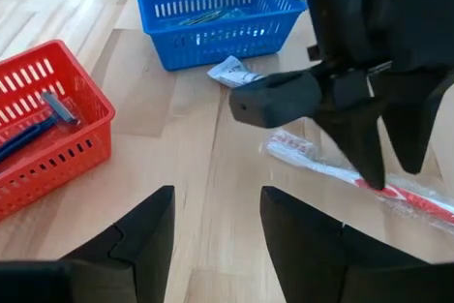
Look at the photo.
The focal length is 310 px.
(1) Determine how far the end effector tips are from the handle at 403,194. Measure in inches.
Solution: 7.6 inches.
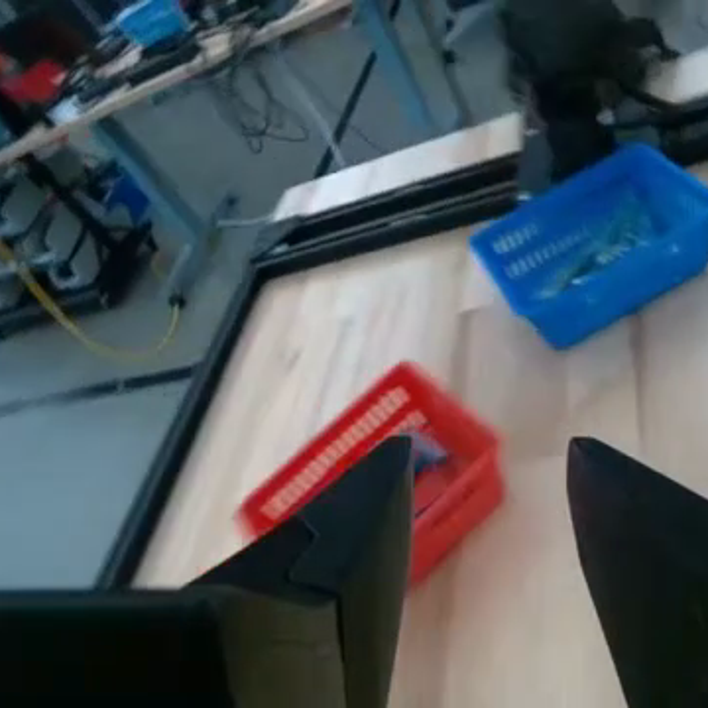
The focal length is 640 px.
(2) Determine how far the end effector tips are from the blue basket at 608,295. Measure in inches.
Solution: 13.3 inches.
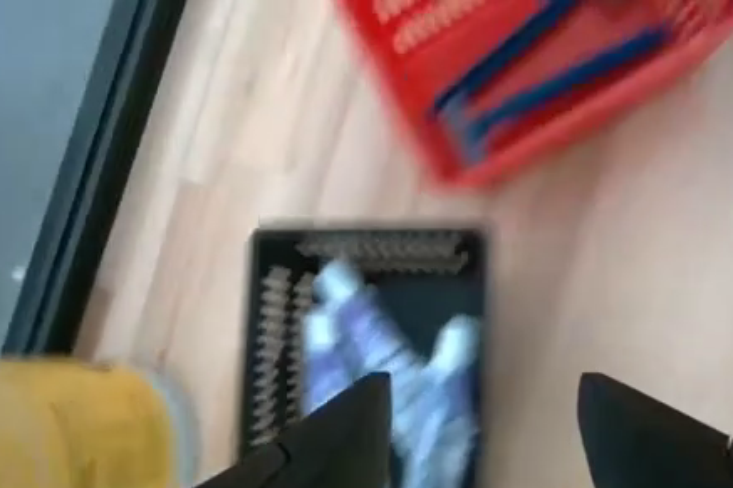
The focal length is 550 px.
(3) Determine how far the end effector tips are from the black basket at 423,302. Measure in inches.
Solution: 6.8 inches.
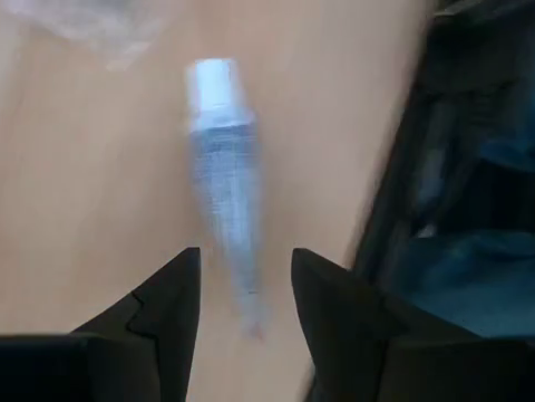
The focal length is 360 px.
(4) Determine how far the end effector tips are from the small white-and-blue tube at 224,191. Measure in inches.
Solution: 1.3 inches.
